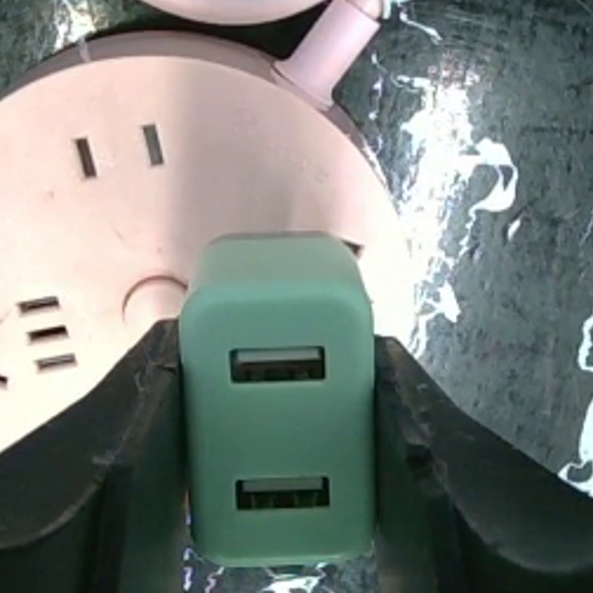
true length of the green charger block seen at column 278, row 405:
4.6 centimetres
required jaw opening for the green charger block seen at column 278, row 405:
2.6 centimetres
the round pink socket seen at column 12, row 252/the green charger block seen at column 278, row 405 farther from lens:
the round pink socket
